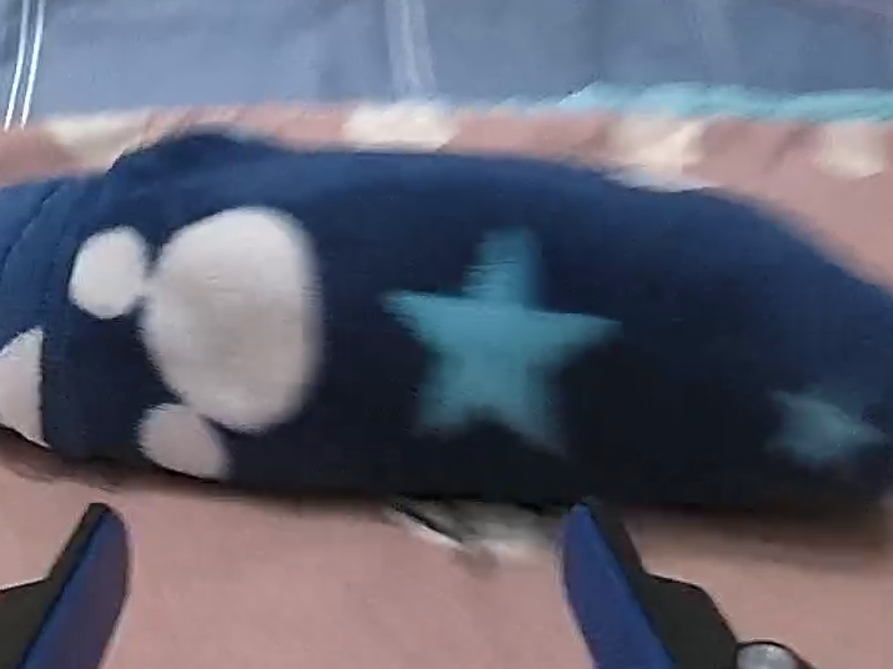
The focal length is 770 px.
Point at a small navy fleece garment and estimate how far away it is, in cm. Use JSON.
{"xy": [220, 307], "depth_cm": 22.2}
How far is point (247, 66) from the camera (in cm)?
58.4
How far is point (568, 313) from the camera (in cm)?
20.4
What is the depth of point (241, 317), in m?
0.221
